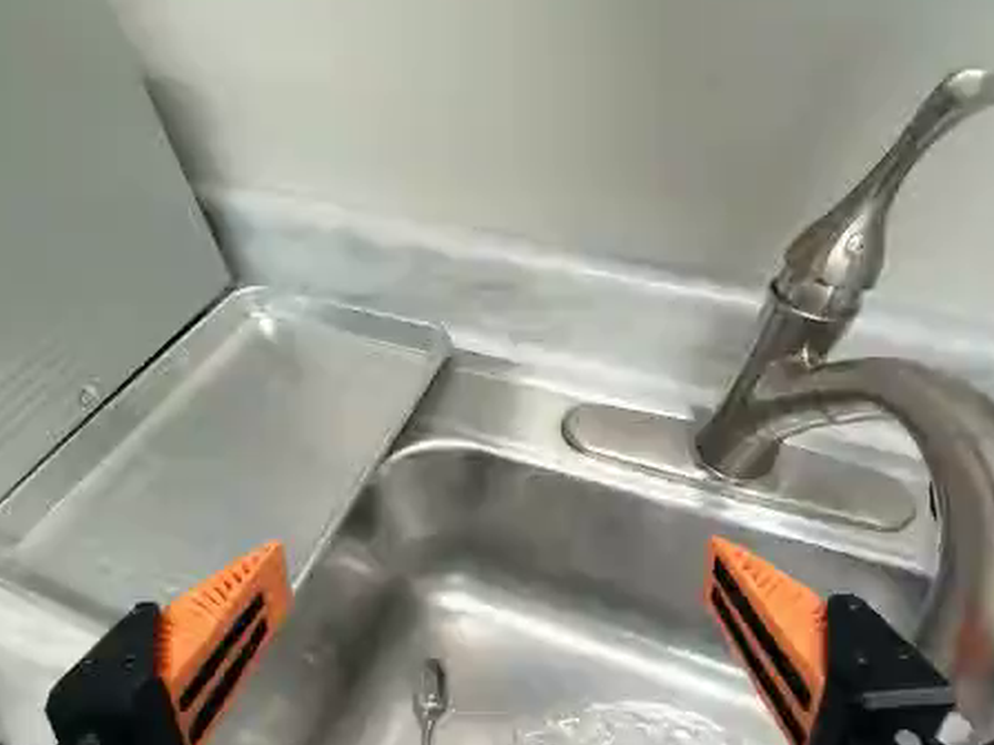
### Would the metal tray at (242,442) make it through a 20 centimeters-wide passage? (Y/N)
N.

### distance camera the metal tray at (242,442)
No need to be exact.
Approximately 43 centimeters.

